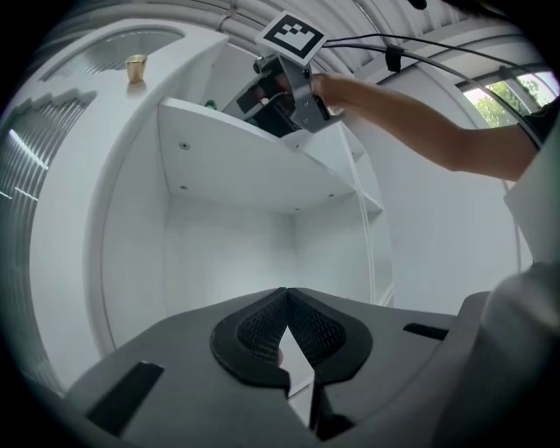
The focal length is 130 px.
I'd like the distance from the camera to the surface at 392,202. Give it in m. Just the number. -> 0.707
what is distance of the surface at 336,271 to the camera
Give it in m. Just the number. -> 0.338
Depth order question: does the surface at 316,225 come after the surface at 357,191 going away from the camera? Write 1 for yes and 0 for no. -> 1
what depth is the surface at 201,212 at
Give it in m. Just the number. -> 0.302
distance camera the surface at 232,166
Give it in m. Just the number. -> 0.195
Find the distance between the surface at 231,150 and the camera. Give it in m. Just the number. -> 0.161
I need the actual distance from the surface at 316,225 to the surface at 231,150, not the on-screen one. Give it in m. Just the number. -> 0.321
